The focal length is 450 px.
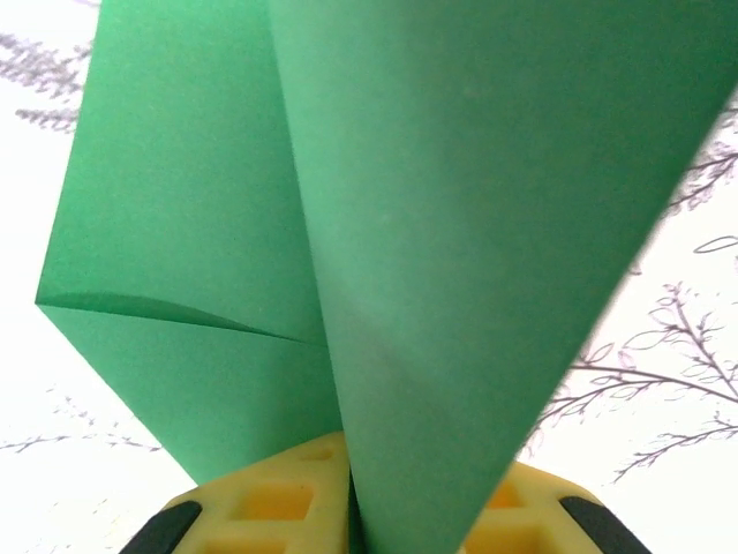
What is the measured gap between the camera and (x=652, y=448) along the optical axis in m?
0.10

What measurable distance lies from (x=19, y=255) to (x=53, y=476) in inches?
1.76

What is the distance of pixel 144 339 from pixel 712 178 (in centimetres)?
10.6

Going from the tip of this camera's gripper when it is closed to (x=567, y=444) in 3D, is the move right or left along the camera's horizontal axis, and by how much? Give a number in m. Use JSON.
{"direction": "right", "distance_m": 0.042}

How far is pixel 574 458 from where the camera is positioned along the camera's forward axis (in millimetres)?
102

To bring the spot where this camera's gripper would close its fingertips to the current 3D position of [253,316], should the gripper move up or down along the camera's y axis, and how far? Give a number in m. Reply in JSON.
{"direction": "up", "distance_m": 0.029}

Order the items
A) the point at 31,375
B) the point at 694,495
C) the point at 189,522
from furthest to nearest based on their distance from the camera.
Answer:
the point at 694,495 > the point at 31,375 > the point at 189,522

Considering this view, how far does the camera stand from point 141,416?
0.08 m

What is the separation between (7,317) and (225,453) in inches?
1.75

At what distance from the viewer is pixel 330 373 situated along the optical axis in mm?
84

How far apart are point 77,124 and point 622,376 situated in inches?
4.33

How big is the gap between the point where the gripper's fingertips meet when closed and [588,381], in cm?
4.6

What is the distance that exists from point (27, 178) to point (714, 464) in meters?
0.15

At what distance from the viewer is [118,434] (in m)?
0.09

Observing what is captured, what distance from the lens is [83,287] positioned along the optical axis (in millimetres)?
73

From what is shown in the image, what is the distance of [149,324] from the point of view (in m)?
0.08

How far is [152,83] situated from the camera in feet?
0.21

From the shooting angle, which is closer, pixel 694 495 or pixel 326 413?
pixel 326 413

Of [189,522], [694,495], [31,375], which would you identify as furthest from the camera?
[694,495]

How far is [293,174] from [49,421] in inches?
2.54

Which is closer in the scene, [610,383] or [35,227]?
[35,227]

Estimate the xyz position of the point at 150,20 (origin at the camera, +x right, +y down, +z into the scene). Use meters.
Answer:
(-0.031, -0.036, 0.062)

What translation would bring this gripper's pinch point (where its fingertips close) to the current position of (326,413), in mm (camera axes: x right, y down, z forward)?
(-10, -9, -6)

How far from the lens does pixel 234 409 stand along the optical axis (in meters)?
0.08

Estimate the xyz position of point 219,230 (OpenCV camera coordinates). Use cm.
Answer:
(-2.5, -0.8, 7.3)

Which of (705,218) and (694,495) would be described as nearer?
(705,218)

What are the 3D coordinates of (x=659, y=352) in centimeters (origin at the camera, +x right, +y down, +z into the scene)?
(6.1, 1.6, 9.4)
